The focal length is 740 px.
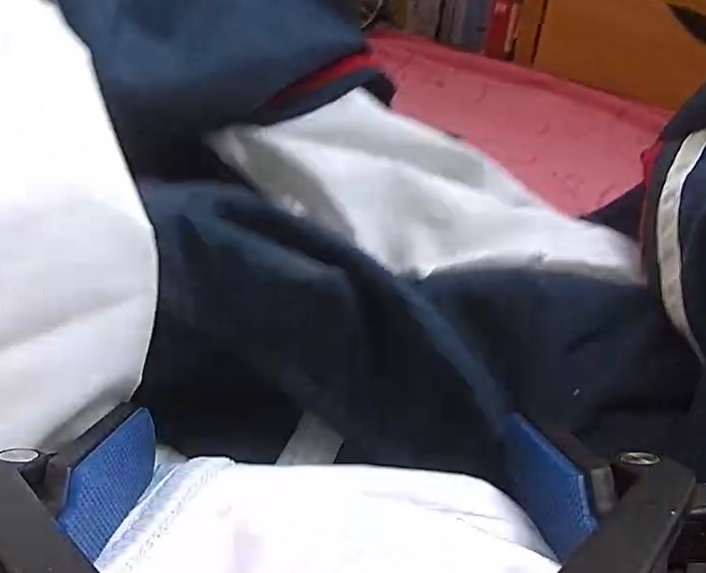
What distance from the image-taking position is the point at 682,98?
1.434ft

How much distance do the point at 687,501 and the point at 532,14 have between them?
0.432 m

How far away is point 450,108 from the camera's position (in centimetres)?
41.3

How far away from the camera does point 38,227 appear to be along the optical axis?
0.376 feet

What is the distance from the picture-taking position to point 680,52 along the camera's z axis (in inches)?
16.71

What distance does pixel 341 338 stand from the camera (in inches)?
6.08

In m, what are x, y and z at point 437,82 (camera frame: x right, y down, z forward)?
(0.052, -0.124, 0.444)

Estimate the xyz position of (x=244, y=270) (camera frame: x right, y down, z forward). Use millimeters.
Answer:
(-22, -3, 154)

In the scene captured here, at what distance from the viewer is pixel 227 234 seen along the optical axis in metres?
0.154

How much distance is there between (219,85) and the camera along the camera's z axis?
0.164 m

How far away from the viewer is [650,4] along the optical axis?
0.418 metres

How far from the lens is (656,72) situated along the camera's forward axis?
43.6 cm

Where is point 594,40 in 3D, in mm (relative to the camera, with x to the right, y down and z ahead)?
(155, -155, 442)
